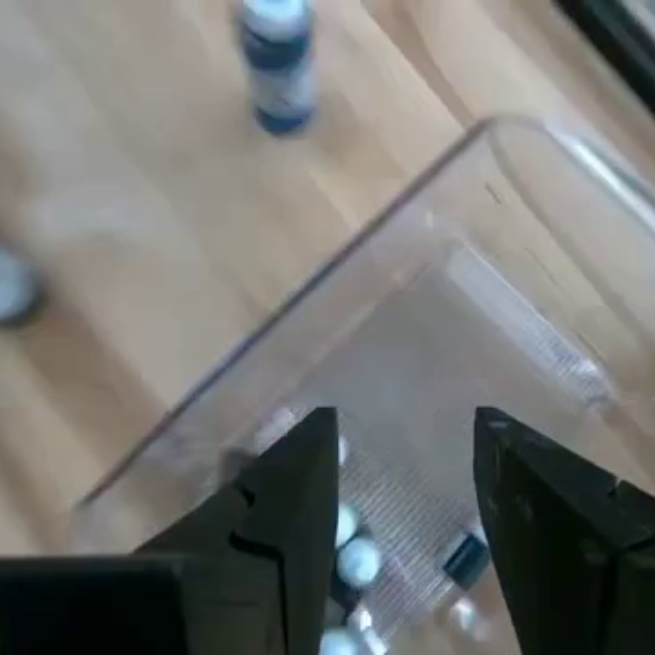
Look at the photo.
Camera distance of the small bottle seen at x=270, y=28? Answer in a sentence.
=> The small bottle seen at x=270, y=28 sits about 24.1 cm away.
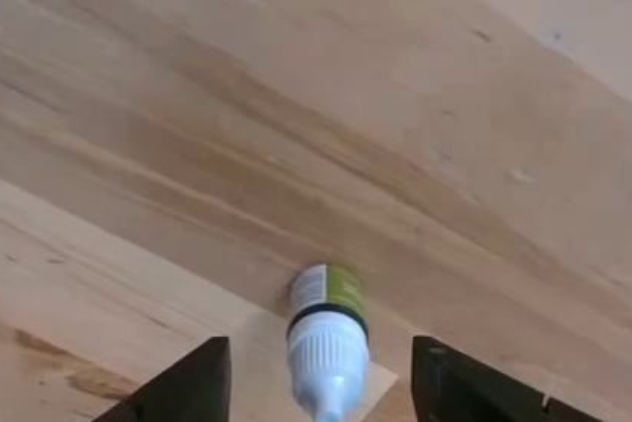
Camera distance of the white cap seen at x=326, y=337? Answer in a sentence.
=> The white cap seen at x=326, y=337 sits about 10.2 cm away.
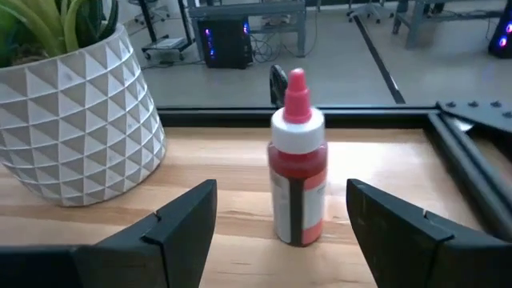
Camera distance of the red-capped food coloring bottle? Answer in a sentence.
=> The red-capped food coloring bottle sits about 13.2 cm away.
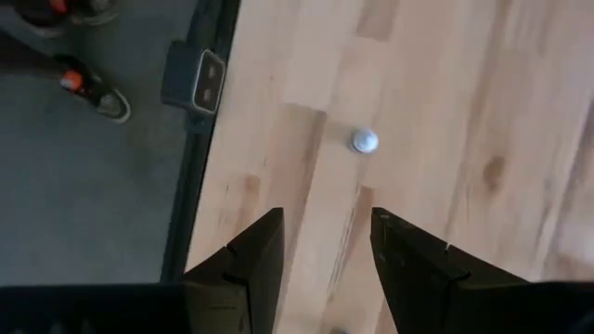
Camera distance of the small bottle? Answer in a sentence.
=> The small bottle sits about 22.7 cm away.
